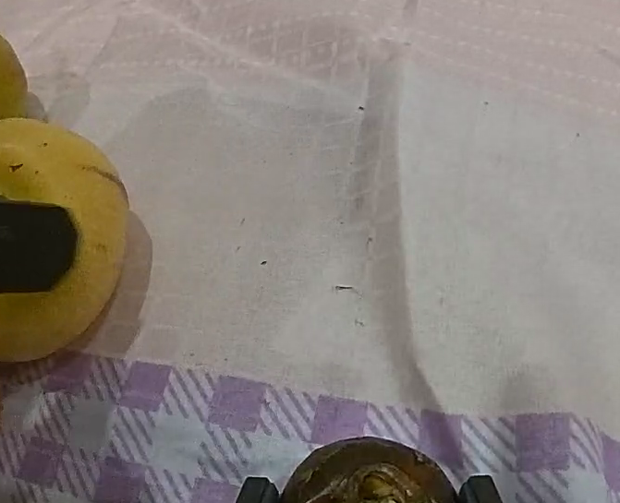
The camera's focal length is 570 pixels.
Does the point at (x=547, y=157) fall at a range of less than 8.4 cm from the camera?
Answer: No.
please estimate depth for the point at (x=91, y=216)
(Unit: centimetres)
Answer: Depth: 13.2 cm.
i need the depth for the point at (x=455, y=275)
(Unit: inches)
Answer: The camera is 5.8 in from the point at (x=455, y=275).
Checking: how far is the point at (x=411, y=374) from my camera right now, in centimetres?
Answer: Close to 13.4 cm.
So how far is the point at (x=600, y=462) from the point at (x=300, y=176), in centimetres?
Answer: Best guess: 11.7 cm.
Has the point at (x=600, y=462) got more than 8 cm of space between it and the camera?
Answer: Yes.
